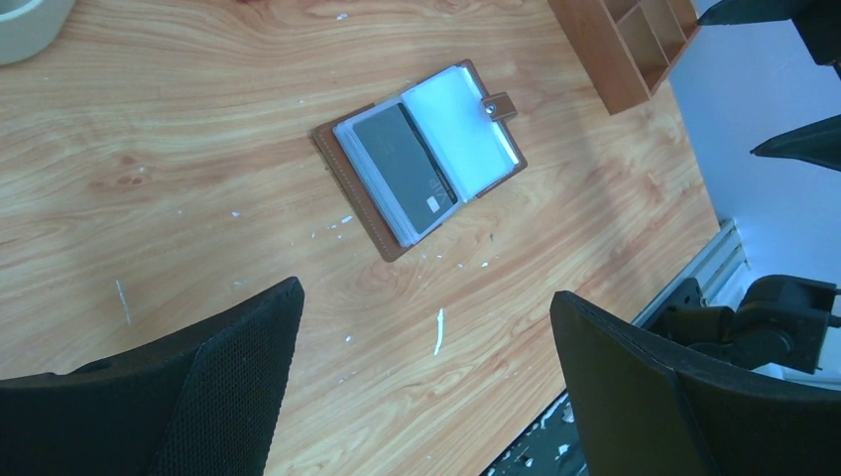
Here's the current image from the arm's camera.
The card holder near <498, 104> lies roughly twenty-five centimetres from the fingertips.
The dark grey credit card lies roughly eighteen centimetres from the fingertips.
